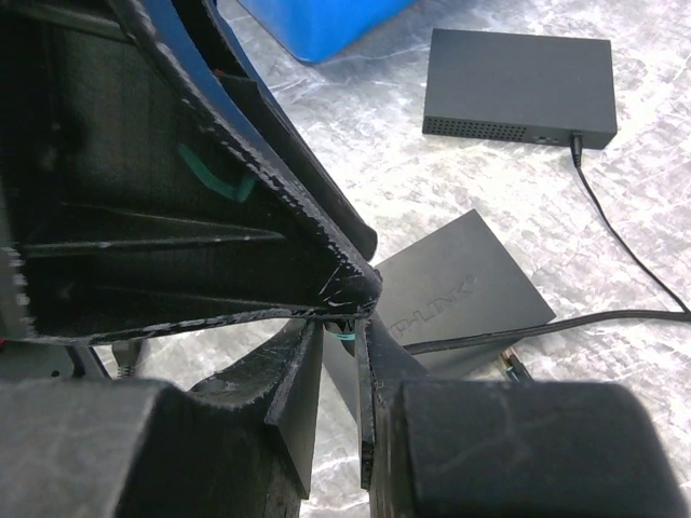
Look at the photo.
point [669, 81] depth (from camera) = 388 millimeters.
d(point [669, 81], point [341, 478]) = 445 millimeters.
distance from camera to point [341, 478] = 293 millimeters.
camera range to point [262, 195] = 91 millimeters.
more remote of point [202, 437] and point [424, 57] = Point [424, 57].
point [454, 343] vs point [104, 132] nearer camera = Point [104, 132].
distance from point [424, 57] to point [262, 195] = 377 millimeters.
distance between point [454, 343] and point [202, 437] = 268 millimeters.
